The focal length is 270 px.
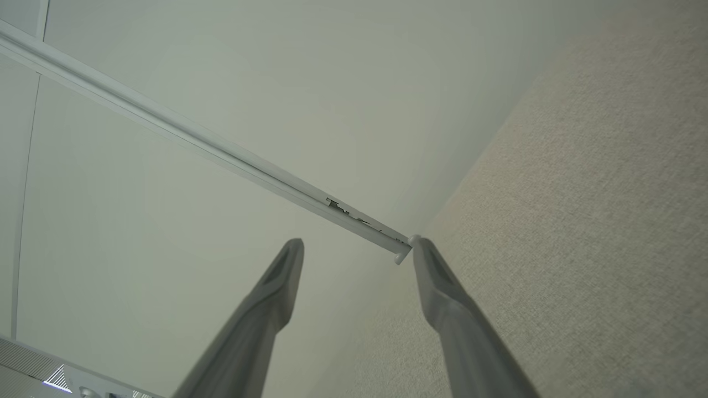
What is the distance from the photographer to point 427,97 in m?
0.648

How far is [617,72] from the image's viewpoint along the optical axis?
0.241 meters

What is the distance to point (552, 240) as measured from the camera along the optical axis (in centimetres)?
21.6

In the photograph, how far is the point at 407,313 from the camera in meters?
0.354

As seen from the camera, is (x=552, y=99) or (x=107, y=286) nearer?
(x=552, y=99)

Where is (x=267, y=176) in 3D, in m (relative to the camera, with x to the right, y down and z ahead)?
(-0.231, -0.119, 0.727)

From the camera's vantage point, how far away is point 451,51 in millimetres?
611

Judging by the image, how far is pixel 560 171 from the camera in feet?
0.803

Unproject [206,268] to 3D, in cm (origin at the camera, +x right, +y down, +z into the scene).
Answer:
(-45.0, 14.7, 82.9)

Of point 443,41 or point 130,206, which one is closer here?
point 443,41

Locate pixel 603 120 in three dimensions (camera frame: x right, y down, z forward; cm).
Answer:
(21.7, -8.7, 22.9)

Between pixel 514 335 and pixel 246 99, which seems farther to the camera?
pixel 246 99

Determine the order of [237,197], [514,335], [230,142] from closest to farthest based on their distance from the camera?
[514,335] → [230,142] → [237,197]

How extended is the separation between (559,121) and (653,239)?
0.579 feet

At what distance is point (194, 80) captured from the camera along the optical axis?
633 mm

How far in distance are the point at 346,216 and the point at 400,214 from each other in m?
0.151

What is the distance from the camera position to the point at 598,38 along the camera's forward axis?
29.0cm

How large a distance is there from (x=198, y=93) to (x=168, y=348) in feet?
2.848

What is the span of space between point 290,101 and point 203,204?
372mm

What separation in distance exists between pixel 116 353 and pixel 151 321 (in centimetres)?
23.7

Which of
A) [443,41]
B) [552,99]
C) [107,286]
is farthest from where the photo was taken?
[107,286]

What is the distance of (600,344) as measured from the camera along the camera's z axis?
6.06 inches

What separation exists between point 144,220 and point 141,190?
90mm
